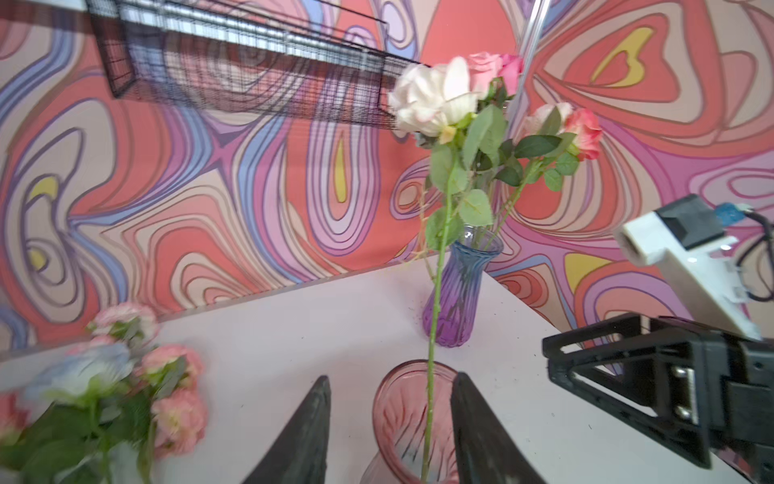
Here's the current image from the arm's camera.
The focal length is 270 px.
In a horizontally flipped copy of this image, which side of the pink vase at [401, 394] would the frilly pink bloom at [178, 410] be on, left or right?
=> right
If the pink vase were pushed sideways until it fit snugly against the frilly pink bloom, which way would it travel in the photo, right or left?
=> left
